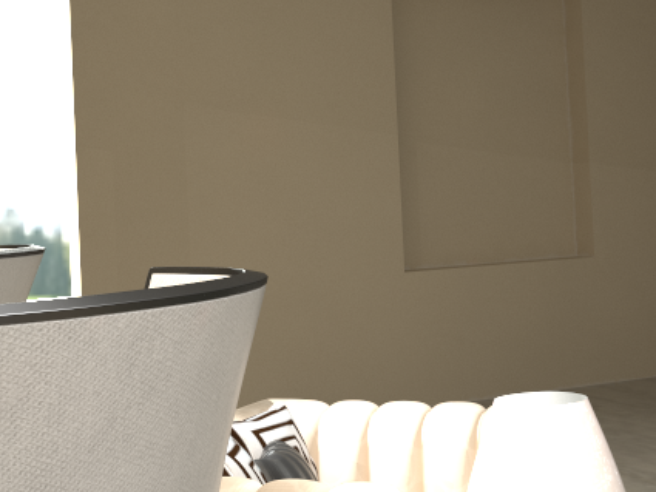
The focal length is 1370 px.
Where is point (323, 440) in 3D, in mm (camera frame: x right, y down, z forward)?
(-7, 385, 2760)

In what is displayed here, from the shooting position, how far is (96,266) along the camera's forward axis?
5.52 meters

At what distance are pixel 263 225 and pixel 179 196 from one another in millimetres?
386

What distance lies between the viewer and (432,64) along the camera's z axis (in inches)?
248

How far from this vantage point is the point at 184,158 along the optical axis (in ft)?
18.6

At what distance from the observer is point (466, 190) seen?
6.39 metres

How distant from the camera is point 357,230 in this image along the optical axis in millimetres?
5990

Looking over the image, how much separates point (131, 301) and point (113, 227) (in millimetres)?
5001

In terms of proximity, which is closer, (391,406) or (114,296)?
(114,296)

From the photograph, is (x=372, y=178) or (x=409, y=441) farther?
(x=372, y=178)

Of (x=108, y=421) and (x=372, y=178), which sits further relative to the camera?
(x=372, y=178)

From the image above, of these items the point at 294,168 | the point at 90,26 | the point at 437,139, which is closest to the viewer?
the point at 90,26

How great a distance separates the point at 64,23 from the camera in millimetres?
5543

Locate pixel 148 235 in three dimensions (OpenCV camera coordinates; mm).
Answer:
(-723, -48, 5605)

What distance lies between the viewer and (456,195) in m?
6.36

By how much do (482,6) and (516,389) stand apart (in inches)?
71.1

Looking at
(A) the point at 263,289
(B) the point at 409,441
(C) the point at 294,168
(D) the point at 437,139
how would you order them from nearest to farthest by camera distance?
1. (A) the point at 263,289
2. (B) the point at 409,441
3. (C) the point at 294,168
4. (D) the point at 437,139

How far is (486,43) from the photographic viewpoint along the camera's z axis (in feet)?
21.1

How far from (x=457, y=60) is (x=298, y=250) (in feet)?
4.09

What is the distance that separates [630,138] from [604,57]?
0.42 meters

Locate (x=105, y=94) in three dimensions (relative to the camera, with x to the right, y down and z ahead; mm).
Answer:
(-890, -610, 5521)

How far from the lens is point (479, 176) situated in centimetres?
641

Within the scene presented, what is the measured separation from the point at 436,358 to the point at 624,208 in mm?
1248
